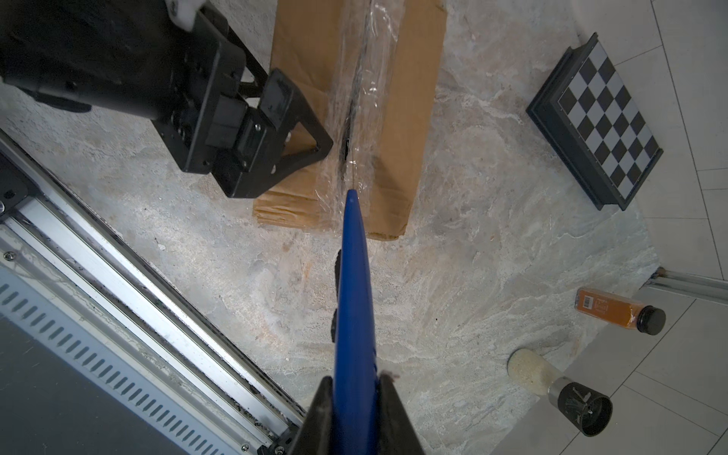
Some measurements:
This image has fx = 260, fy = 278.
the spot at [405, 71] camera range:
201 millimeters
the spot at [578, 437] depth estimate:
495 millimeters
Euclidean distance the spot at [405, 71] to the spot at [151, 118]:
175 millimeters
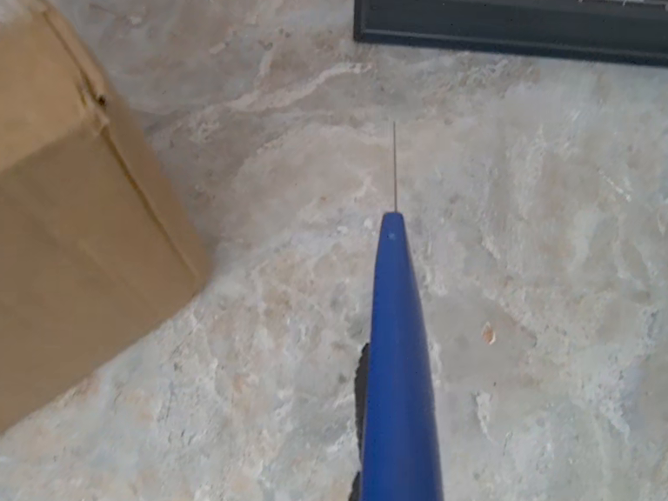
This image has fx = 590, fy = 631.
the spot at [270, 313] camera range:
332 millimeters
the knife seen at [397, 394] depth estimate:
97 millimeters
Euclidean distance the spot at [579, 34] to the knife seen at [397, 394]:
359 millimeters
